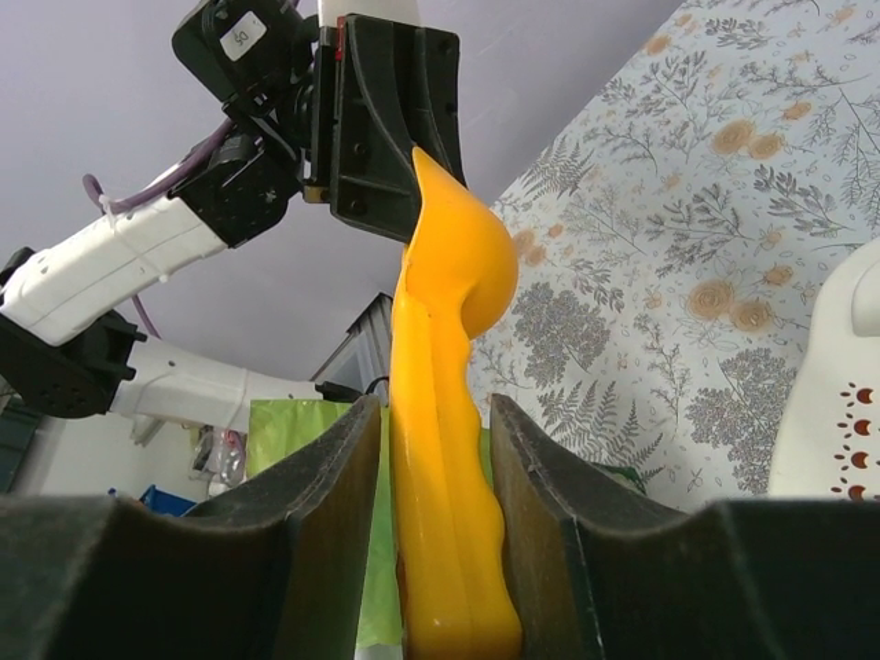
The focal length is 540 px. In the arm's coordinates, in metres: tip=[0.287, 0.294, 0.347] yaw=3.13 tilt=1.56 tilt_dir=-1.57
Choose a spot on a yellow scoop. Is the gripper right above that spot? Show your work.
Yellow scoop: pixel (457, 285)
Spot straight below the gripper: (435, 405)
Error right in the picture ≈ 0.003 m
Error up in the picture ≈ 0.048 m
Picture right, in the arm's axes = (cos(yaw), sin(yaw)) = (cos(3.13), sin(3.13)) = (-1.000, 0.012)
Picture up, in the arm's axes = (-sin(yaw), cos(yaw)) = (-0.012, -1.000)
Move = error right × picture right + error up × picture up = 0.003 × (-1.000, 0.012) + 0.048 × (-0.012, -1.000) = (-0.004, -0.048) m
Goal = tip + move = (0.287, 0.294) + (-0.004, -0.048) = (0.283, 0.246) m
Distance to move = √((-0.004)² + (-0.048)²) = 0.048 m
Lined up (within 0.02 m)? 0.048 ≥ 0.02, so no
